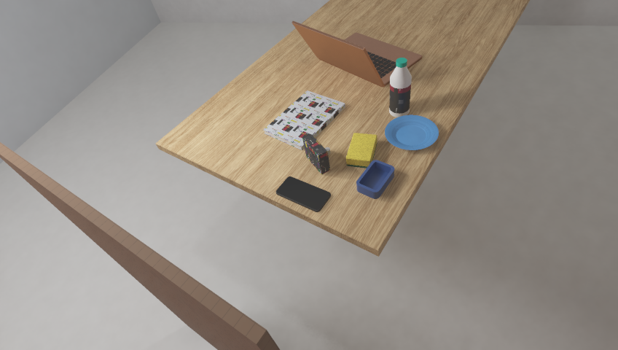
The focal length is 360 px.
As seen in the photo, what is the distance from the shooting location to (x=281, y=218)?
2.052m

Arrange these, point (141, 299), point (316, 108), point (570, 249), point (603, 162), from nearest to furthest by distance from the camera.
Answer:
point (316, 108)
point (570, 249)
point (141, 299)
point (603, 162)

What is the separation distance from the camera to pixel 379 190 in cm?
90.0

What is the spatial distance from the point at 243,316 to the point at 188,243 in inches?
66.63

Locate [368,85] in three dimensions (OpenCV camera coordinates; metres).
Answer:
(0.204, -0.307, 1.242)

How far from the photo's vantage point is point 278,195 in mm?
970

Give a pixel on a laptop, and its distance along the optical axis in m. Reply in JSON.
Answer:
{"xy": [357, 55], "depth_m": 1.113}

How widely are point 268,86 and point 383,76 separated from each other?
415 millimetres

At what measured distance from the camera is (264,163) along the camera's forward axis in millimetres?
1063

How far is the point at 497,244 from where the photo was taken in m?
1.758

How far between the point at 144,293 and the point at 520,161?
7.161 feet

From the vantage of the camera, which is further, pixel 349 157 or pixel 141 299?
pixel 141 299

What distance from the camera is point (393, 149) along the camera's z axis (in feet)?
3.360

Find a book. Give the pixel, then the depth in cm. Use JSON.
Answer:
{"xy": [304, 119], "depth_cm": 114.8}

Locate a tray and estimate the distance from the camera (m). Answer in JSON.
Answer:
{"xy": [375, 179], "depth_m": 0.959}

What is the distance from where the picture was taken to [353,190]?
37.31 inches

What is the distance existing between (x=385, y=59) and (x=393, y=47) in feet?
0.291

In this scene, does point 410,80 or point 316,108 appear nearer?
point 410,80

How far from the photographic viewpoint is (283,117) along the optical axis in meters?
1.171

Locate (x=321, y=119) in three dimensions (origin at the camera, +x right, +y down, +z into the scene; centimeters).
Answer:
(3.8, -17.5, 113.6)

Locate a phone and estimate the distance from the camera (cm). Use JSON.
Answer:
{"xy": [303, 194], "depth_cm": 95.4}
